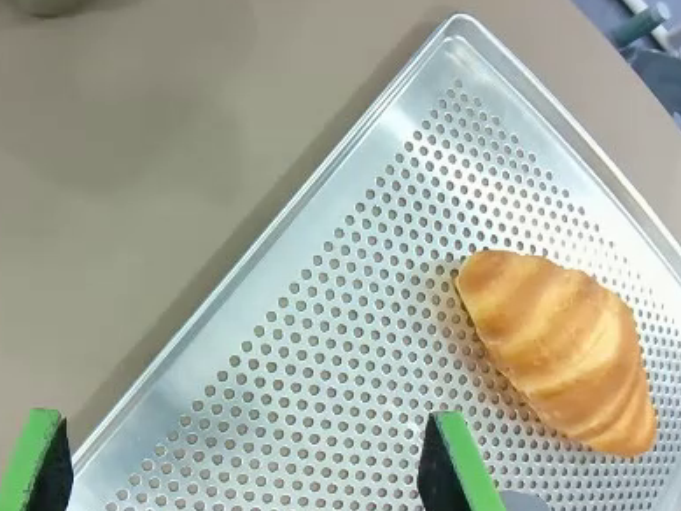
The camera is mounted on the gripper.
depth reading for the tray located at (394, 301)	11.3in
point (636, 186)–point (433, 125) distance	5.5in
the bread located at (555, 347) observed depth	10.5in
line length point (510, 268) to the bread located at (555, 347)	1.6in
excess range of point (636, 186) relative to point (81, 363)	4.3in
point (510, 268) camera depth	10.8in
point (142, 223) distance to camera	10.0in
